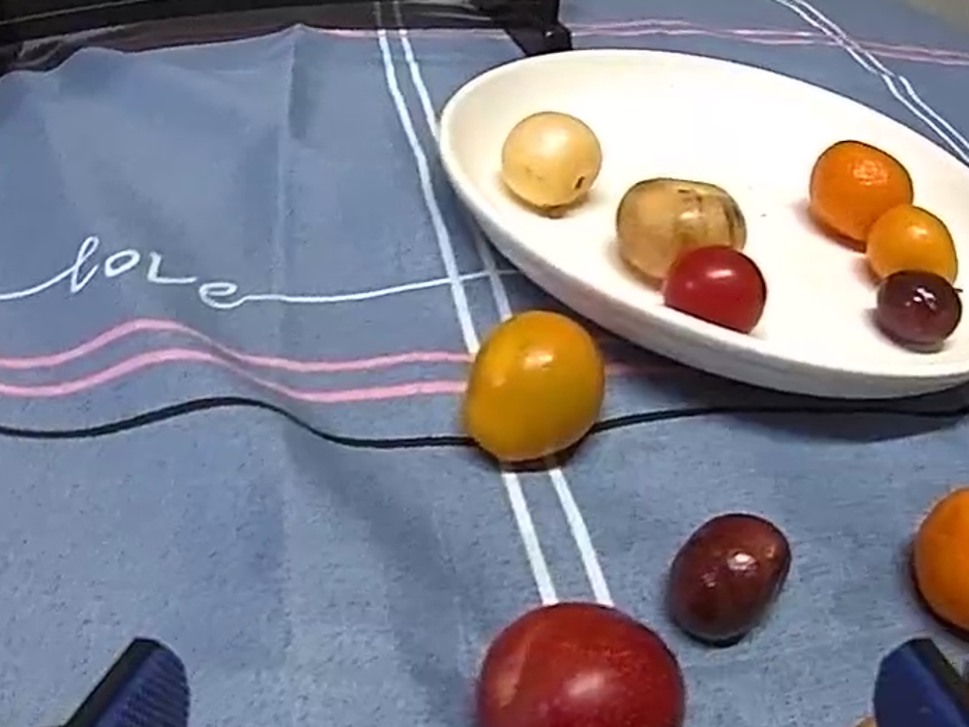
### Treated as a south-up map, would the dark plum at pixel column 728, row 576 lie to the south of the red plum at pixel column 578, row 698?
yes

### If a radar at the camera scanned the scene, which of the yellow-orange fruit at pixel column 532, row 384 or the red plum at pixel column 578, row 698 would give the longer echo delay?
the yellow-orange fruit

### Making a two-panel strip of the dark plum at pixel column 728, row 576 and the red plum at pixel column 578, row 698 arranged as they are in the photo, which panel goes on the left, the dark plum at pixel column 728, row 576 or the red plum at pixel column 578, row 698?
the red plum

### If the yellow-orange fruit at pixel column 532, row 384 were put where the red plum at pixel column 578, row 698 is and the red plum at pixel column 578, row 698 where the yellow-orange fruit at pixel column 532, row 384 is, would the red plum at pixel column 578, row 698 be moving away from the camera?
yes

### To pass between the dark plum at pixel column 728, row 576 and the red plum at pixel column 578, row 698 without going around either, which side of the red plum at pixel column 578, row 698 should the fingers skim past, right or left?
right

